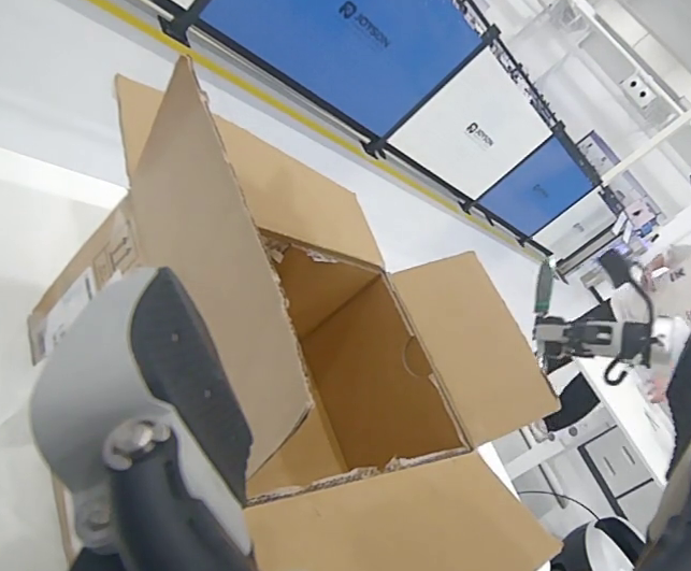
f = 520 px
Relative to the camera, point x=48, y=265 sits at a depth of 51 cm.
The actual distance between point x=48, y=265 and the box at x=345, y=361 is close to 32 cm.
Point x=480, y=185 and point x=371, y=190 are 176 cm apart.
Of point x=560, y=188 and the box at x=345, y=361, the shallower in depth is the box at x=345, y=361.
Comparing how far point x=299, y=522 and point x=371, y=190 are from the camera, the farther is point x=371, y=190.
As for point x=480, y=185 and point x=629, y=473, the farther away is point x=480, y=185.
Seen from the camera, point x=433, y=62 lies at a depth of 325 cm.
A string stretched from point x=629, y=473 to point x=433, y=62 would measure 287 cm.
